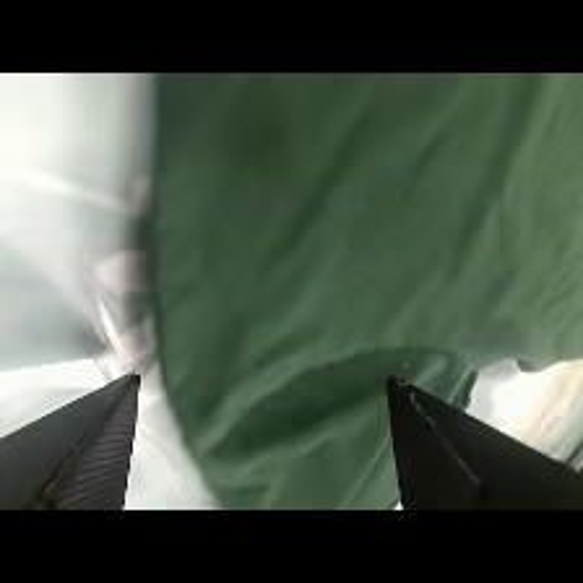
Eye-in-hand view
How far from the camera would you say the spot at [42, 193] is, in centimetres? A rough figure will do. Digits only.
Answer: 14
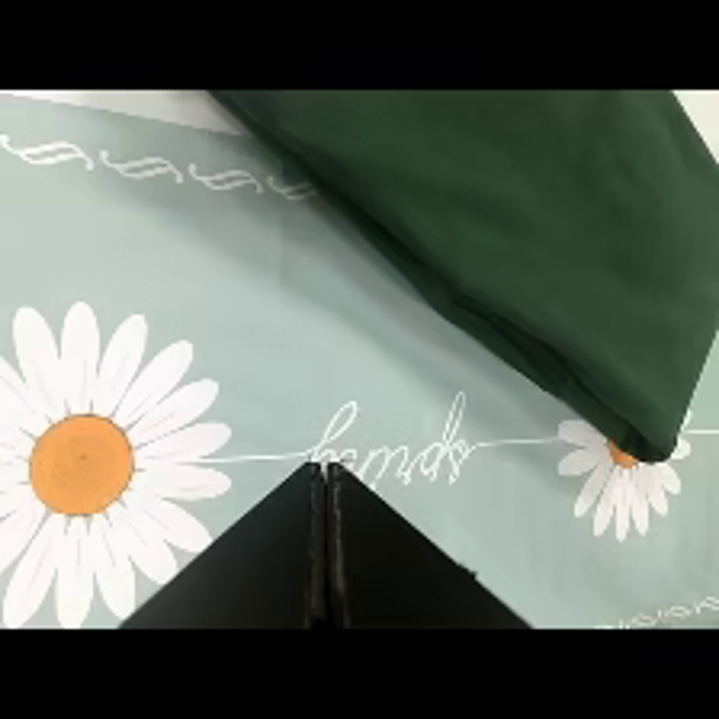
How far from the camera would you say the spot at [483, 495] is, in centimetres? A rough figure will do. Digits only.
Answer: 39
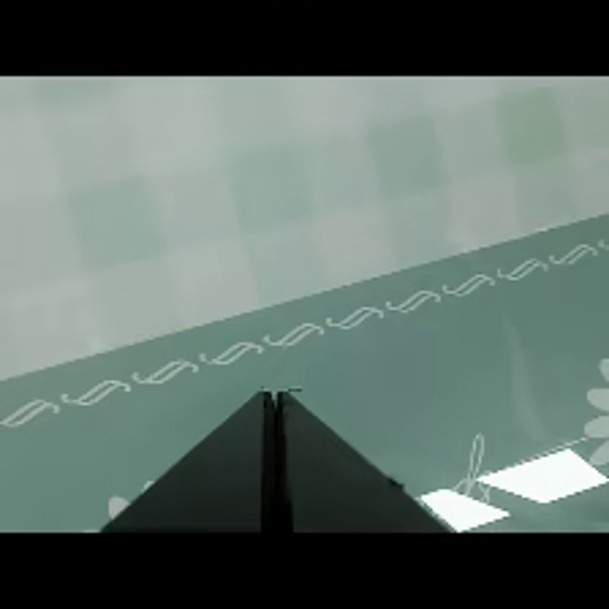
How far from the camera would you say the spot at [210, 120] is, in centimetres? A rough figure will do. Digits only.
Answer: 32
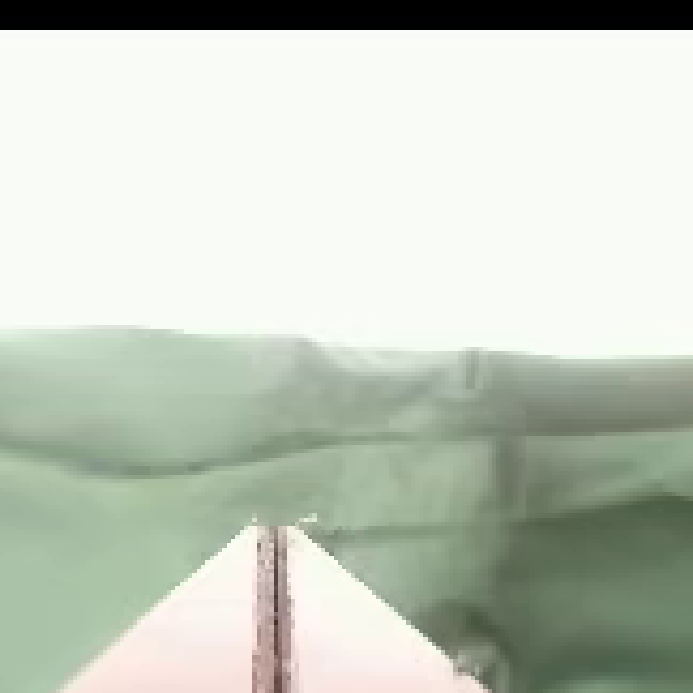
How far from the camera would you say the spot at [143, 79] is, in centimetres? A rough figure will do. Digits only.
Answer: 38
